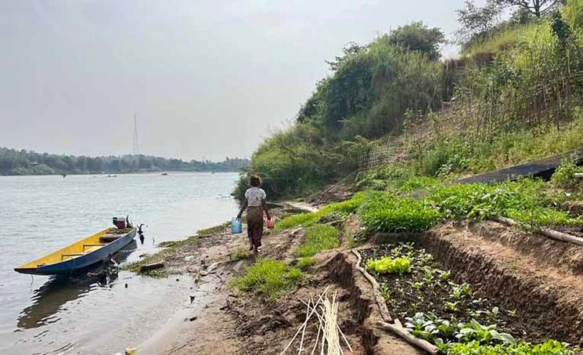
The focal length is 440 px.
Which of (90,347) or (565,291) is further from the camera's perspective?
(90,347)

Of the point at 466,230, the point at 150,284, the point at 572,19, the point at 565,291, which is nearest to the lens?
the point at 565,291

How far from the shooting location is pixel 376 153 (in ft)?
70.5

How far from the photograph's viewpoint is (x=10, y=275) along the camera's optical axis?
14398 millimetres

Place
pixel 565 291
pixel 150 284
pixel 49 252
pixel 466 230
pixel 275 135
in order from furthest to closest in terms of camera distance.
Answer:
pixel 275 135
pixel 49 252
pixel 150 284
pixel 466 230
pixel 565 291

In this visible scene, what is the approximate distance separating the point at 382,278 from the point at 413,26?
29.7 metres

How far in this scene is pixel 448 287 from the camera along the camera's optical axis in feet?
17.1

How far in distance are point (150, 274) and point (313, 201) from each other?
12084mm

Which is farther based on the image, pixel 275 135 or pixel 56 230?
pixel 275 135

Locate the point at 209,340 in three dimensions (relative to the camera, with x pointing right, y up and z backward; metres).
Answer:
(-1.25, -2.48, -6.70)

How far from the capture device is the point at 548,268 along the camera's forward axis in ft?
14.6

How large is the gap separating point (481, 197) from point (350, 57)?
78.1 ft

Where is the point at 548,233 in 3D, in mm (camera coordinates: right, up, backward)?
(2820, -619, -4836)

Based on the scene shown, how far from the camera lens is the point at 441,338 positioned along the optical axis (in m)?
3.86

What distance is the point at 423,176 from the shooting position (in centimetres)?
1399

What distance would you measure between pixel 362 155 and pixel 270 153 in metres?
8.37

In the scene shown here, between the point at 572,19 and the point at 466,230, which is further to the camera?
the point at 572,19

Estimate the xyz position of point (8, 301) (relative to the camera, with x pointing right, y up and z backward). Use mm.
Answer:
(-7225, -3154, -11227)

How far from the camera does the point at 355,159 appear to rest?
966 inches

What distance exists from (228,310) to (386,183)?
1010cm

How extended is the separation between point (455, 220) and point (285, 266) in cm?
340

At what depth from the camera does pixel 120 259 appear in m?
15.7

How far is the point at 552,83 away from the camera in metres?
11.5
